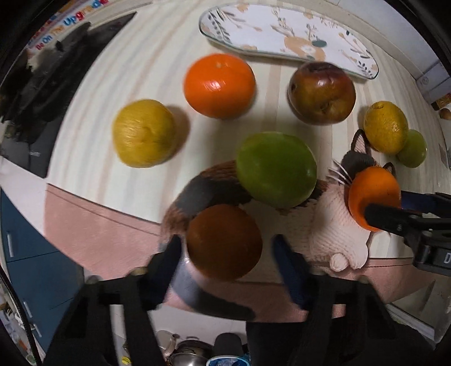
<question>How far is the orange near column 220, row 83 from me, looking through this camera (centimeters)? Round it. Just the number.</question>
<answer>11</answer>
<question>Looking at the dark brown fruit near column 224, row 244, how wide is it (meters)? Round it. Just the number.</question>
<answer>0.05</answer>
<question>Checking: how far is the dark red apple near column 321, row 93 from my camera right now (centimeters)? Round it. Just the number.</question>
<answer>11</answer>
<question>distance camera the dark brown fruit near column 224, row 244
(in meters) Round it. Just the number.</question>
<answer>0.10</answer>
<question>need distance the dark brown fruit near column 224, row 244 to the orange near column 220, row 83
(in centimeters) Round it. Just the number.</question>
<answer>11</answer>
